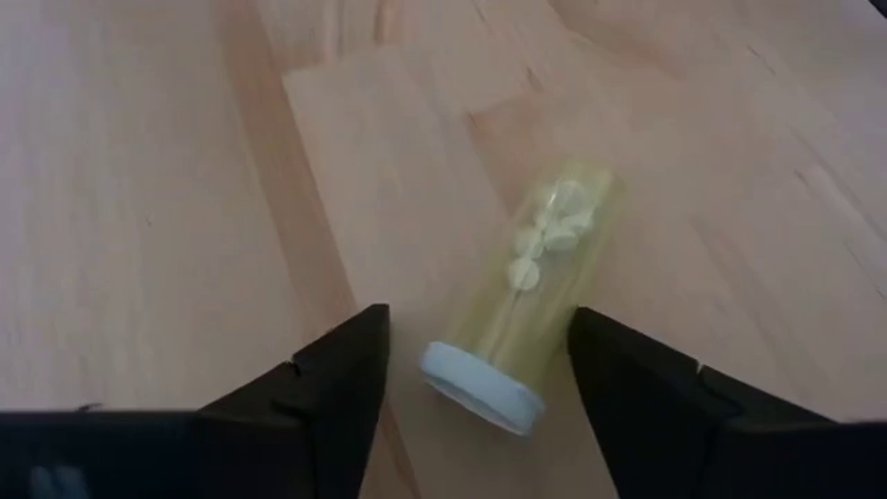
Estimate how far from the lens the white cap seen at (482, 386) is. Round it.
The white cap seen at (482, 386) sits about 10 centimetres away.
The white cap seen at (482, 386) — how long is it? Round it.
3 centimetres, roughly.
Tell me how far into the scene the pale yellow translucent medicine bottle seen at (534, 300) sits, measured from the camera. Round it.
Approximately 11 centimetres.
